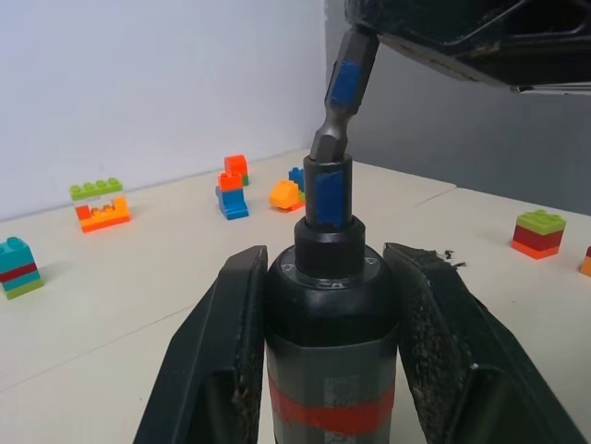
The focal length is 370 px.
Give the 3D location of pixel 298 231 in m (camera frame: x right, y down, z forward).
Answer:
(0.001, 0.002, 0.085)

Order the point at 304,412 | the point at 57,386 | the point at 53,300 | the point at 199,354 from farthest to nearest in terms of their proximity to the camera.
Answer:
the point at 53,300 → the point at 57,386 → the point at 304,412 → the point at 199,354

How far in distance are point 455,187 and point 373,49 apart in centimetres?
52.3

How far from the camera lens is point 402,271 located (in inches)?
3.34

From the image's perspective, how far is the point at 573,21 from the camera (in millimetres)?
66

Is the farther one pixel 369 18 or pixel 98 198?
pixel 98 198

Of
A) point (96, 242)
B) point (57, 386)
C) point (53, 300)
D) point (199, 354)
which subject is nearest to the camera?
point (199, 354)

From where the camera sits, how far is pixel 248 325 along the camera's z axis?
67 mm

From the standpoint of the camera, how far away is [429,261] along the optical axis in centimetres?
8.0

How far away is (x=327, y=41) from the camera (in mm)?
787

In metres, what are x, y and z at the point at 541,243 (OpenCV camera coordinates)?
(0.235, 0.019, 0.344)

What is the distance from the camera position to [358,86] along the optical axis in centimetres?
7.6

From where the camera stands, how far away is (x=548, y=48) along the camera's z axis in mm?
67

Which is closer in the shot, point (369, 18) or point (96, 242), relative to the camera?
point (369, 18)

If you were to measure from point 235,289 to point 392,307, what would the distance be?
0.04 meters

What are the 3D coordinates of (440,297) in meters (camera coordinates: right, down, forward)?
(0.027, 0.014, 0.068)

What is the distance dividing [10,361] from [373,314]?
30.3 centimetres

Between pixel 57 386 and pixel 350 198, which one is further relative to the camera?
pixel 57 386

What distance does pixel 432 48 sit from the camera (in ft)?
0.23

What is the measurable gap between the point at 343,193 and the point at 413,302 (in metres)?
0.03

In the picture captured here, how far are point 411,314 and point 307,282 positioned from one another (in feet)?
0.08

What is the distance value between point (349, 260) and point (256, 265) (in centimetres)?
2.1

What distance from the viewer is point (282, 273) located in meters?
0.09
